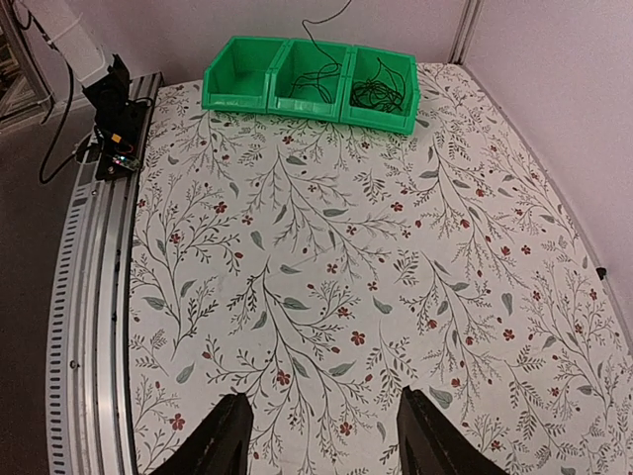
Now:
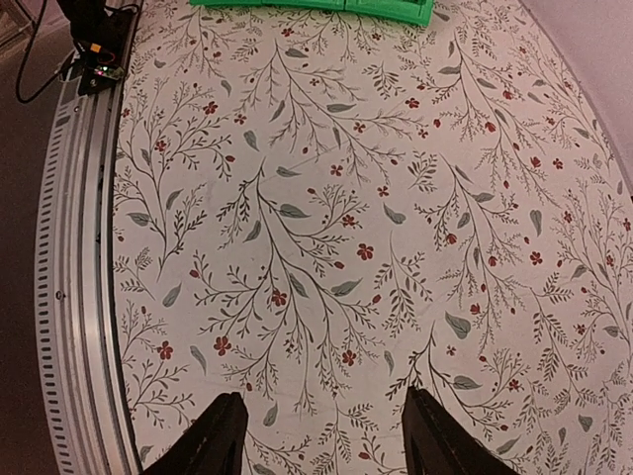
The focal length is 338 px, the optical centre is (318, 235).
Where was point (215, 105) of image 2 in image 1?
[224, 205]
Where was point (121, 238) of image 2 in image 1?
[137, 319]
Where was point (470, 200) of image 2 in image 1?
[448, 290]
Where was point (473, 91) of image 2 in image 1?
[449, 192]
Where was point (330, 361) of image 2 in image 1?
[329, 432]
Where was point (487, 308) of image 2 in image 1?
[466, 381]
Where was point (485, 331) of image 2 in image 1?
[465, 400]
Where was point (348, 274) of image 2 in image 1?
[343, 357]
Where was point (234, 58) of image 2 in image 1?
[241, 162]
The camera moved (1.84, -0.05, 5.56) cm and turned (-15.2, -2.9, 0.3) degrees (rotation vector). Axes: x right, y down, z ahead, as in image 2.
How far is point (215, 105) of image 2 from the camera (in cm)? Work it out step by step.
In image 1: (224, 205)
Lens distortion: too large to triangulate
Estimated depth ≈ 38.5 cm
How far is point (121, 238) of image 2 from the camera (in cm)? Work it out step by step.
In image 1: (137, 319)
Lens distortion: too large to triangulate
Estimated depth ≈ 33.9 cm
